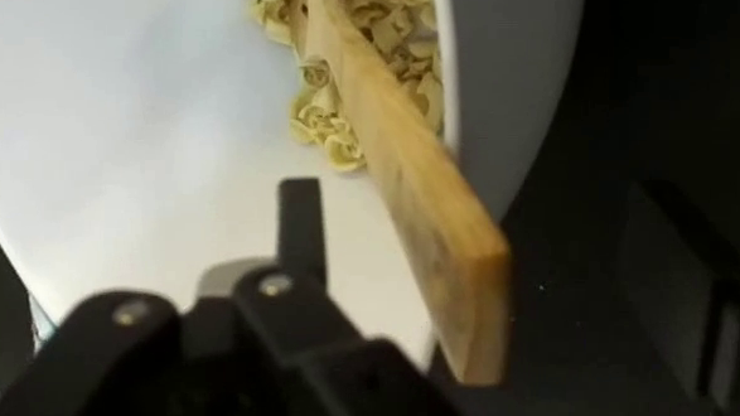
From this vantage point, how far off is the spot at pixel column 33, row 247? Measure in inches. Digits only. 14.7
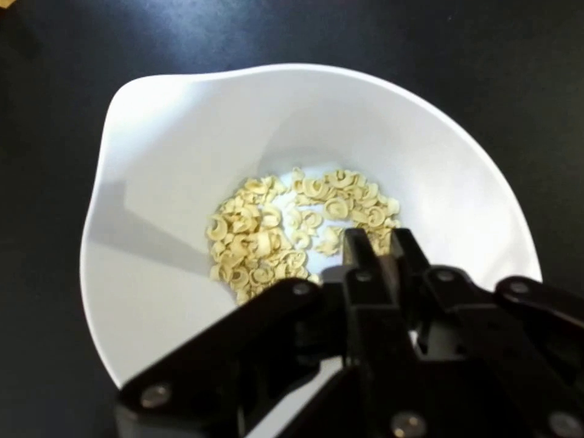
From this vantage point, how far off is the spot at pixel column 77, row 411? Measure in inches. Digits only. 19.5
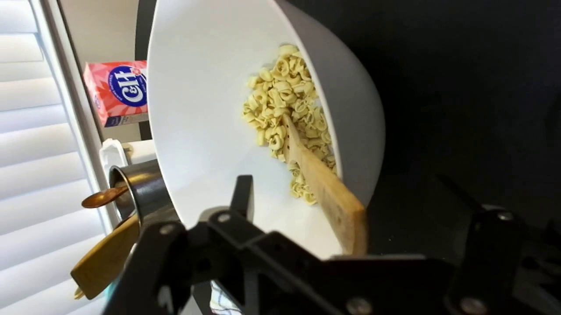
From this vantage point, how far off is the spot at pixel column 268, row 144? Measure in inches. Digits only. 17.0
